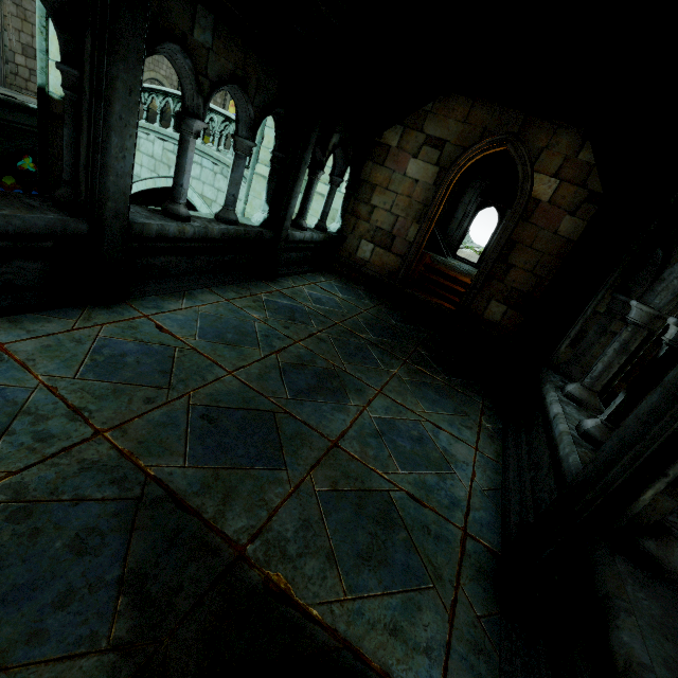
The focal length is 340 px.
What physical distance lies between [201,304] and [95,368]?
77.1 inches

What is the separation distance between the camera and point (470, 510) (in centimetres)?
321

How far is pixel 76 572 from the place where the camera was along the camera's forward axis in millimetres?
1775

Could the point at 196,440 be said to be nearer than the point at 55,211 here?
Yes

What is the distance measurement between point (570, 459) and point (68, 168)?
5.33 m

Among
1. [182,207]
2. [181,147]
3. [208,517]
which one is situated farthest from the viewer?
[182,207]

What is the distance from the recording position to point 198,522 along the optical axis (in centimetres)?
222

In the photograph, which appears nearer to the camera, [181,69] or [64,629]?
[64,629]

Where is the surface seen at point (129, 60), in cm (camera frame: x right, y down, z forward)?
(-188, -250, 305)

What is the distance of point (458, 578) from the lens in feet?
8.33

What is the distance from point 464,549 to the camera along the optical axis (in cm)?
279

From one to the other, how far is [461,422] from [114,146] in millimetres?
5038

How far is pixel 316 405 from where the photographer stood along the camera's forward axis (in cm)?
377

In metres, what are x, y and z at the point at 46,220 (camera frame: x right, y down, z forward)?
(-2.71, -1.09, 3.14)

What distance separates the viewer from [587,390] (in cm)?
389

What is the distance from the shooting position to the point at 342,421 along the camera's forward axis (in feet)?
12.1

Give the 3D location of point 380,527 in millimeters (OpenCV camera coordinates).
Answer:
(332, 1493, 2691)

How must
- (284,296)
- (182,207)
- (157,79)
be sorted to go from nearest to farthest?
(182,207)
(284,296)
(157,79)

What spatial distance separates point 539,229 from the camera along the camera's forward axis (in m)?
7.39

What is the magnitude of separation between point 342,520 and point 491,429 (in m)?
2.97

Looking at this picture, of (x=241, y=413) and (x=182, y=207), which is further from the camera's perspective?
(x=182, y=207)

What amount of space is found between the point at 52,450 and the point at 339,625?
85.2 inches

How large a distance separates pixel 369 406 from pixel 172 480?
7.64 feet
